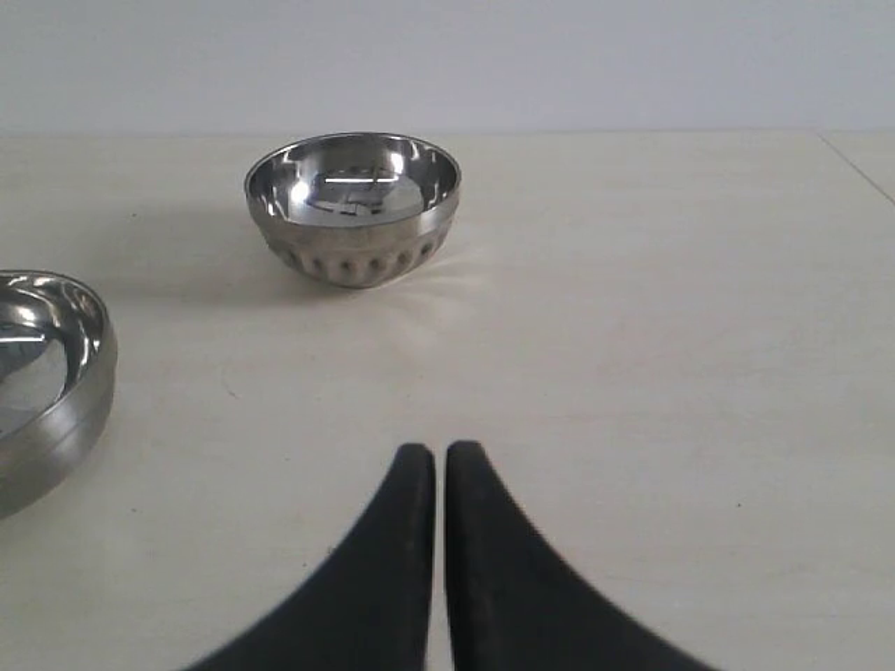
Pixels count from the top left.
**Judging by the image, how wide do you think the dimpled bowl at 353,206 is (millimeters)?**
Width-wise, the dimpled bowl at 353,206 comes in at 125 mm.

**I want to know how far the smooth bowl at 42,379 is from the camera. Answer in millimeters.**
From where the picture was taken, the smooth bowl at 42,379 is about 367 mm away.

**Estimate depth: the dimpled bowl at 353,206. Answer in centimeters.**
The camera sees the dimpled bowl at 353,206 at a depth of 46.5 cm.

